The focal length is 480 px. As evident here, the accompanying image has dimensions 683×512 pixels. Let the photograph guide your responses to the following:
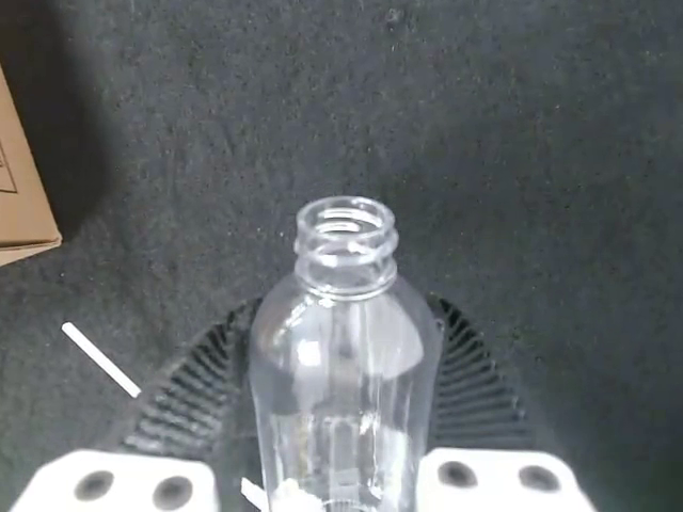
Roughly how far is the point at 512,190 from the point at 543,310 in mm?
45

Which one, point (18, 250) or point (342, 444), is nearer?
point (342, 444)

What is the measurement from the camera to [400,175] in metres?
0.176

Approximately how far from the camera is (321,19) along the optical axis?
176 millimetres

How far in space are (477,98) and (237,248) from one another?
4.06 inches

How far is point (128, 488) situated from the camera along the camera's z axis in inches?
2.92

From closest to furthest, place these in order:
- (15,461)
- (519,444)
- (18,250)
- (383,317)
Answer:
(519,444) → (383,317) → (18,250) → (15,461)

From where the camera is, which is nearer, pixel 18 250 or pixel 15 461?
pixel 18 250

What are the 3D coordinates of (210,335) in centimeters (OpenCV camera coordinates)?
(-2.8, 1.9, 10.9)

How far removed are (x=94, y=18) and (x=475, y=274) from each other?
171mm

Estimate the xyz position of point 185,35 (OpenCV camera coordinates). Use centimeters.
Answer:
(-5.6, -8.0, 18.0)

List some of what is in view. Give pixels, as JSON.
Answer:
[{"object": "uncapped clear bottle", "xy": [344, 351]}]

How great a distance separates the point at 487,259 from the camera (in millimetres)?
175

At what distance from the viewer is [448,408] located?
0.092 meters

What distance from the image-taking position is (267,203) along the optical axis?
7.11 inches

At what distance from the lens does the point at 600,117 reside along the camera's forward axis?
0.170 m

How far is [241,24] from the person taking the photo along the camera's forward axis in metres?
0.178

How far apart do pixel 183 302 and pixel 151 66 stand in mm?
89
